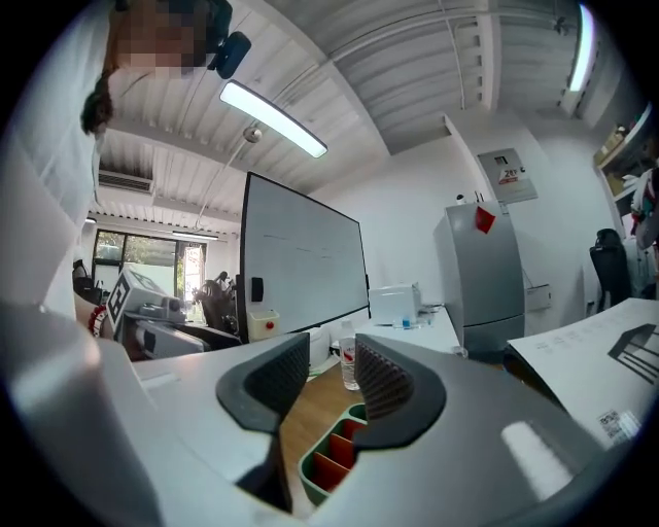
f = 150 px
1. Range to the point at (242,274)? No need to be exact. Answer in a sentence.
The distance from the camera to the point at (242,274) is 66 centimetres.
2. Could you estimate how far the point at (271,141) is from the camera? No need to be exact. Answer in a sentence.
From the lens, the point at (271,141) is about 187 centimetres away.
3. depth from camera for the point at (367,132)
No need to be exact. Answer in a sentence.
The scene depth at the point at (367,132) is 172 centimetres.
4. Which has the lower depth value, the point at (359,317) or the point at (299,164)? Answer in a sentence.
When the point at (359,317) and the point at (299,164) are compared by distance to the camera, the closer is the point at (359,317).
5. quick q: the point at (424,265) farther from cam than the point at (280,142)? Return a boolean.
False
